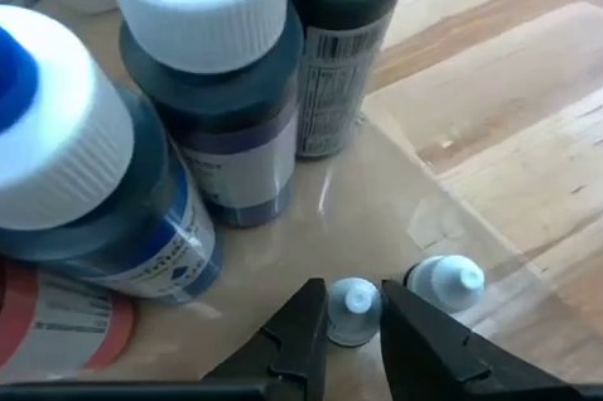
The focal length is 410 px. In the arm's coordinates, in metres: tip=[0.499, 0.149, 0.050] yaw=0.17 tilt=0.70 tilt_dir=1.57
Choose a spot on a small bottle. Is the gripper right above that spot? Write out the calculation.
Small bottle: at (355, 309)
Spot straight below the gripper: (360, 301)
Gap right in the image ~ -0.003 m
Gap up in the image ~ -0.004 m
Image right, in the arm's axes = (cos(yaw), sin(yaw)) = (cos(0.17), sin(0.17)) = (0.986, 0.169)
Image up, in the arm's axes = (-sin(yaw), cos(yaw)) = (-0.169, 0.986)
Move = gap right * image right + gap up * image up = -0.003 * (0.986, 0.169) + (-0.004) * (-0.169, 0.986) = (-0.002, -0.004) m
New position = tip + move = (0.499, 0.149) + (-0.002, -0.004) = (0.497, 0.145) m
Distance to move = sqrt((-0.002)**2 + (-0.004)**2) = 0.004 m
Lined up (within 0.02 m)? 0.004 < 0.02, so yes
